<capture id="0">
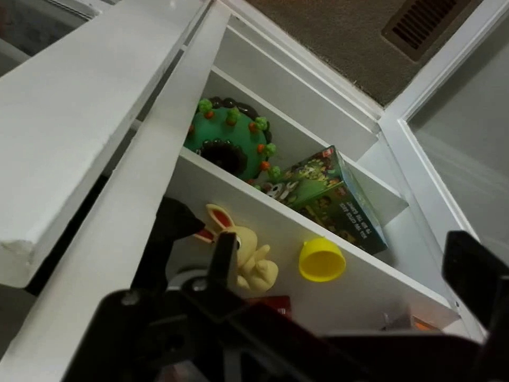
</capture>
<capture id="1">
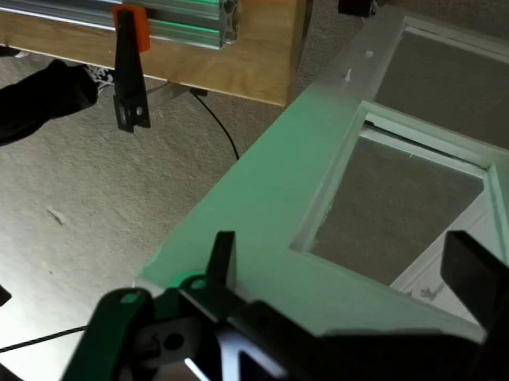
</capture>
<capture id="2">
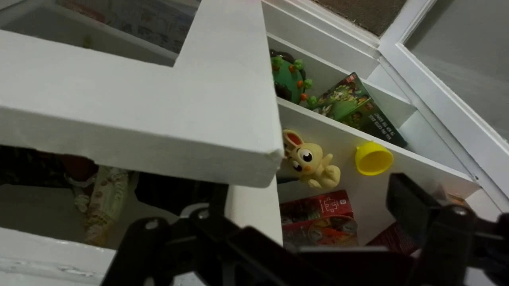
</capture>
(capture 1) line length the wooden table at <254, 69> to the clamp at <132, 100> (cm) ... 11.9
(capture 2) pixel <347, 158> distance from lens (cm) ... 51.3
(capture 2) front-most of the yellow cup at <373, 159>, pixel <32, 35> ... pixel <32, 35>
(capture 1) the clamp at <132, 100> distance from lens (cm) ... 35.7
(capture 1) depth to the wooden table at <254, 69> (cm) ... 38.0
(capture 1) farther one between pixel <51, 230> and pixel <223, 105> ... pixel <51, 230>
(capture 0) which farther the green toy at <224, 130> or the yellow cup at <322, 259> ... green toy
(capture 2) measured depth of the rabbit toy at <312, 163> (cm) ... 46.6
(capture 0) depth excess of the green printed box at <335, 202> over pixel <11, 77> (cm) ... 46.5
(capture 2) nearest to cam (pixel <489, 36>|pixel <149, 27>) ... pixel <149, 27>
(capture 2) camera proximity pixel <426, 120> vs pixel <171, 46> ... pixel <171, 46>
